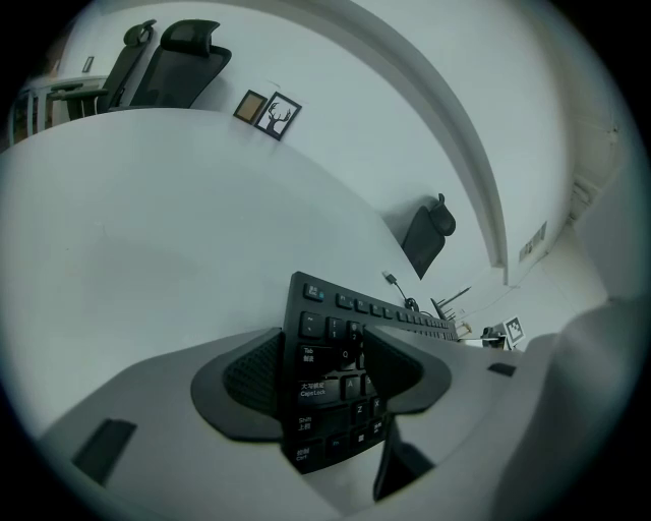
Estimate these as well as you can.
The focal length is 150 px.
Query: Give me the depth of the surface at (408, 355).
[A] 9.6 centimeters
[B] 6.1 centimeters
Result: B
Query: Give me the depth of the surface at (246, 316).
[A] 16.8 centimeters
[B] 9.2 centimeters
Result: B
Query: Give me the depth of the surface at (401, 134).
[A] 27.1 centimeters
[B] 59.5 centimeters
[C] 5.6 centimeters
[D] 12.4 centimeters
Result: B
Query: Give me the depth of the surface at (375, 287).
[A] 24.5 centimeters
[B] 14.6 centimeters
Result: A
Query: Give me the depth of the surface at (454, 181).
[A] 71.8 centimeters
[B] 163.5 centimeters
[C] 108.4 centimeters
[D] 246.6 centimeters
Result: A
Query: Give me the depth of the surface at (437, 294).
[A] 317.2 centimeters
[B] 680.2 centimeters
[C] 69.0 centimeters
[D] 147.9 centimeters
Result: D
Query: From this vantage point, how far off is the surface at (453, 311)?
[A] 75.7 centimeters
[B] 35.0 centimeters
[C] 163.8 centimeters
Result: C
